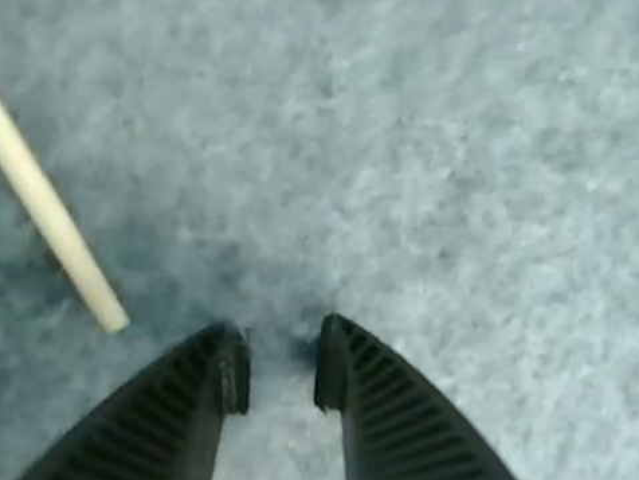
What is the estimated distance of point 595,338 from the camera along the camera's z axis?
124 mm

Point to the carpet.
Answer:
(492, 102)

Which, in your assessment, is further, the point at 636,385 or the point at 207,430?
the point at 636,385

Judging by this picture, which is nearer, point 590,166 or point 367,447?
point 367,447

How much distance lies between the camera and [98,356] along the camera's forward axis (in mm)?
112

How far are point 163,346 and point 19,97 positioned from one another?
52 mm

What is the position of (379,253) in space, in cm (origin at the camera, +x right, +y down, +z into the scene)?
(1.1, 0.3, 11.7)

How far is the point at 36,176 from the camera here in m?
0.102

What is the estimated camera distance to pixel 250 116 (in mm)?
110

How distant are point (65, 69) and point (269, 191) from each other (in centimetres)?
4.2

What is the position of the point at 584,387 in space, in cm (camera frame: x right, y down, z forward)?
(5.3, 2.9, 12.5)

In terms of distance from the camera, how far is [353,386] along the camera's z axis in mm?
102

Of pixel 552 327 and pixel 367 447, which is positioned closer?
pixel 367 447

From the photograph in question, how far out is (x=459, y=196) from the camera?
117mm

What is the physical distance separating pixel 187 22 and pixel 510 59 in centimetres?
6.0

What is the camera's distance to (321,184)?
0.114 m

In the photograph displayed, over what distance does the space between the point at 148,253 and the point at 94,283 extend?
1.1cm

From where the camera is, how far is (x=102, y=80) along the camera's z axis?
106 millimetres
